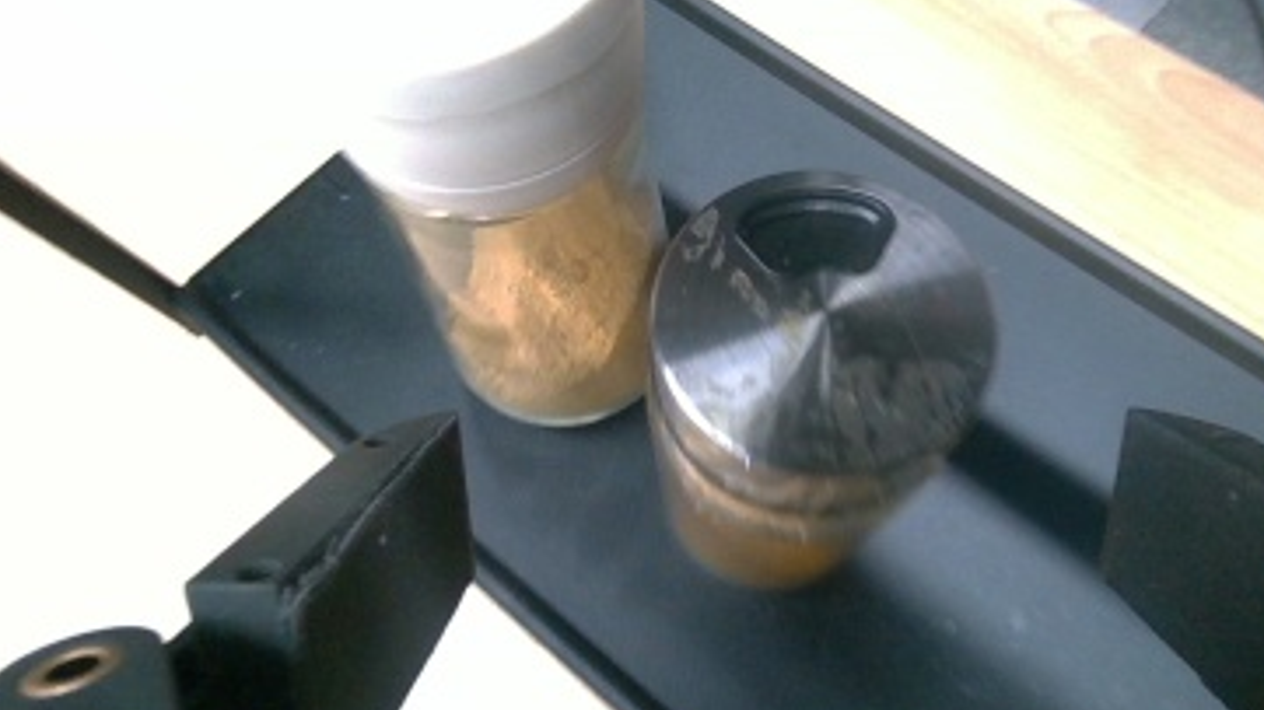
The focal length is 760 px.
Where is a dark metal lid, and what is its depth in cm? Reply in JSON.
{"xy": [821, 323], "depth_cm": 13.0}
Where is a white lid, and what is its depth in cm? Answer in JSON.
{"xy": [516, 201], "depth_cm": 14.2}
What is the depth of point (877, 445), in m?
0.127
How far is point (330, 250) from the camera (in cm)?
26.7
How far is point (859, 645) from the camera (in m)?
0.224
